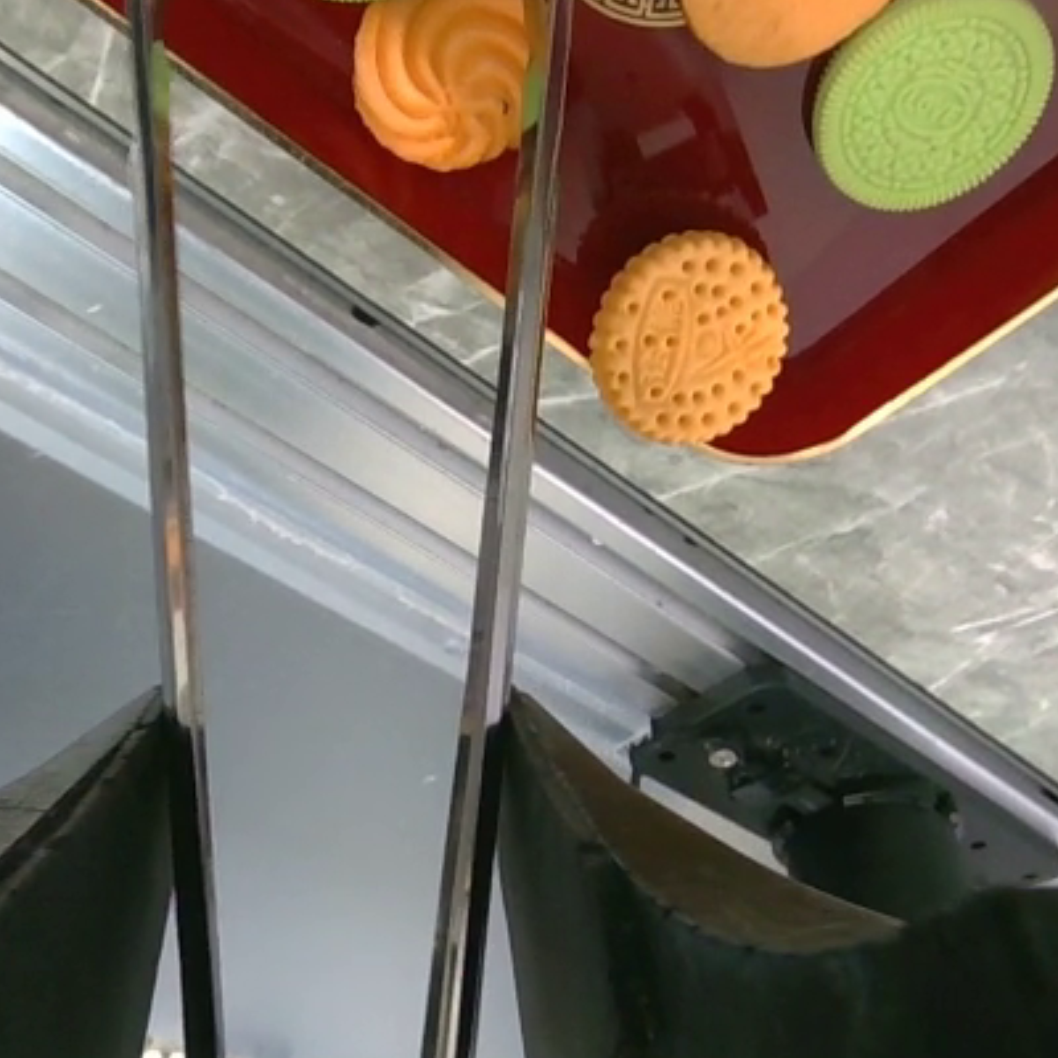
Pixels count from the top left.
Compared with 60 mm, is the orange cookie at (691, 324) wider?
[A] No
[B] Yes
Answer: A
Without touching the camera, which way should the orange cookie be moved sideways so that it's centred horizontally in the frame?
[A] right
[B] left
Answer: B
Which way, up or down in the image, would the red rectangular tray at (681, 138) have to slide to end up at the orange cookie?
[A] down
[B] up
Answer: A
